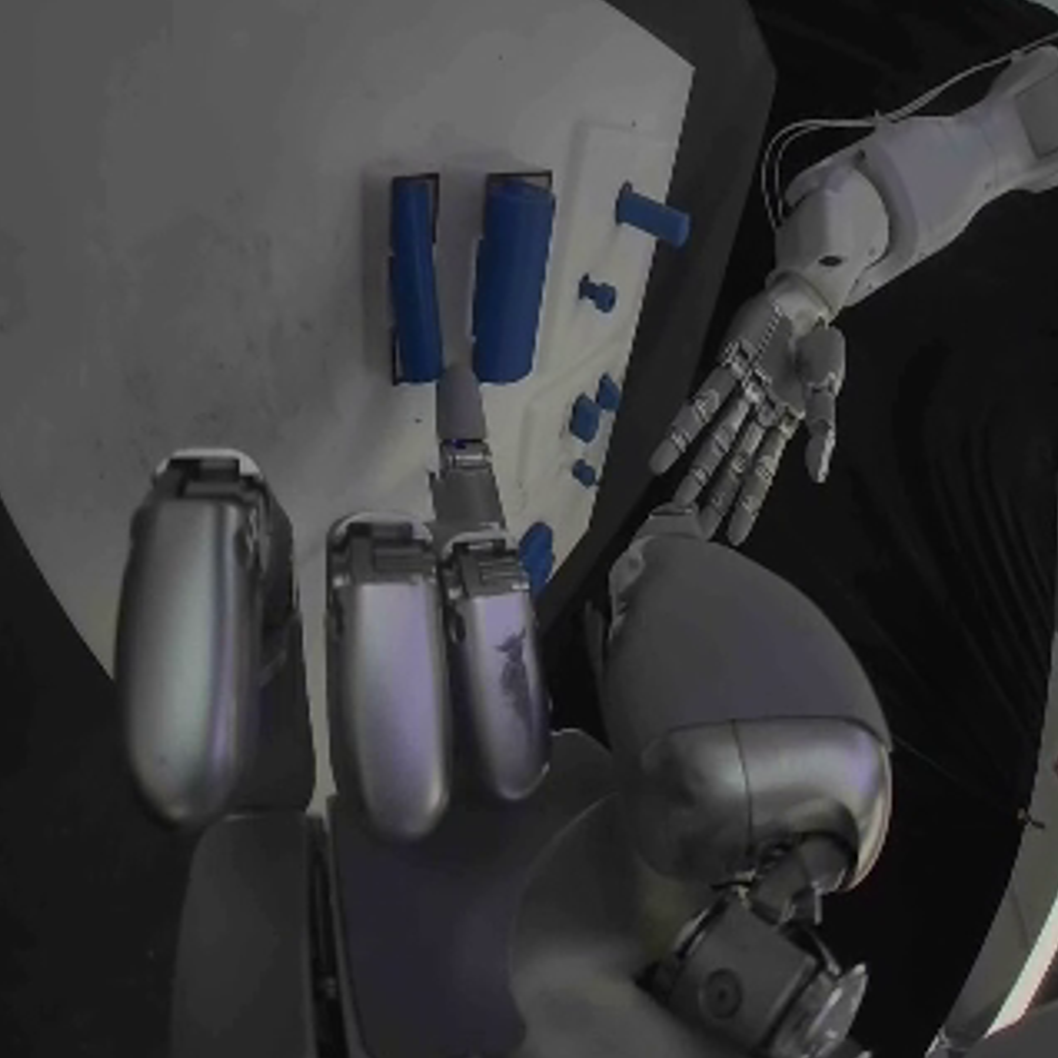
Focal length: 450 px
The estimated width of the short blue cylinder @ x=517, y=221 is 1 in.
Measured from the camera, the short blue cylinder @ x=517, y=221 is 6 in away.
